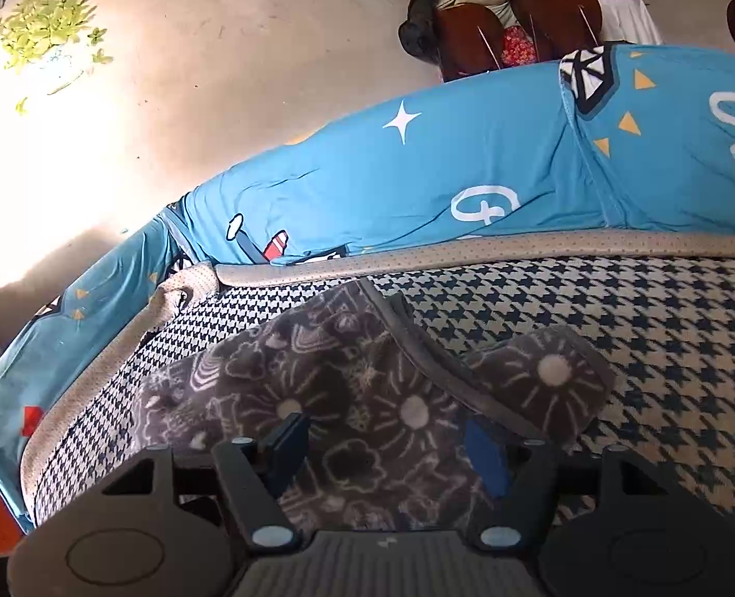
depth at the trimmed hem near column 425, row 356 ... 8 in.
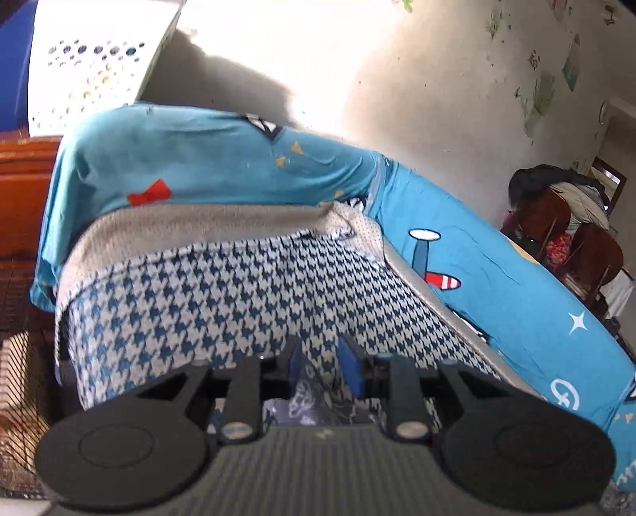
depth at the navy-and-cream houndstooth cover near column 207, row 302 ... 12 in.
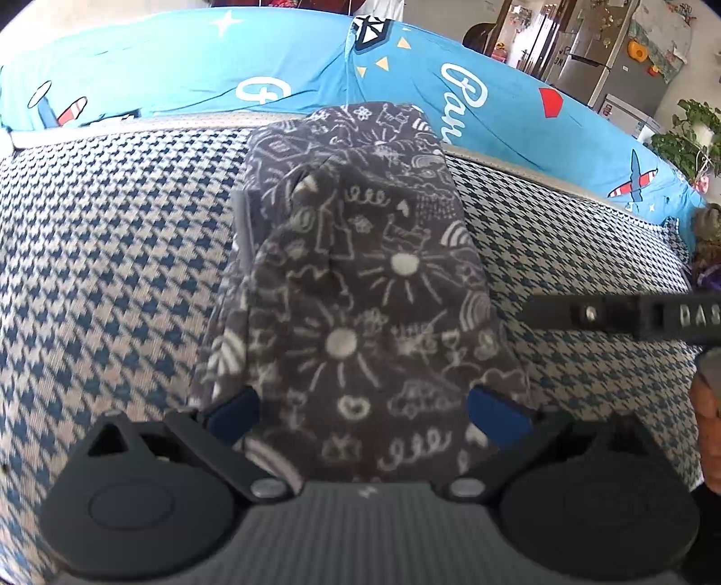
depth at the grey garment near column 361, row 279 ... 8 in.
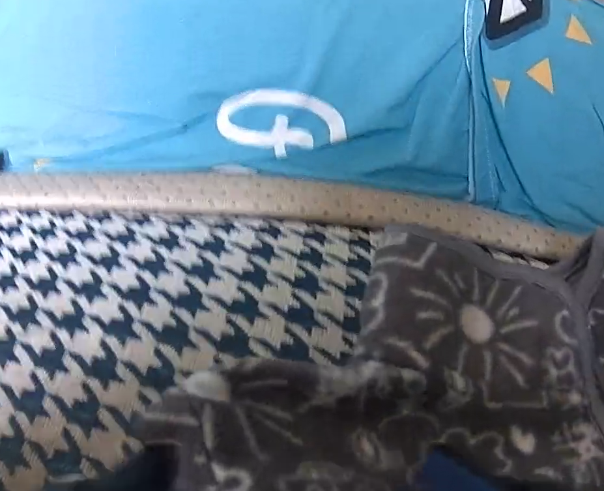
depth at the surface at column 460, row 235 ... 11 in.
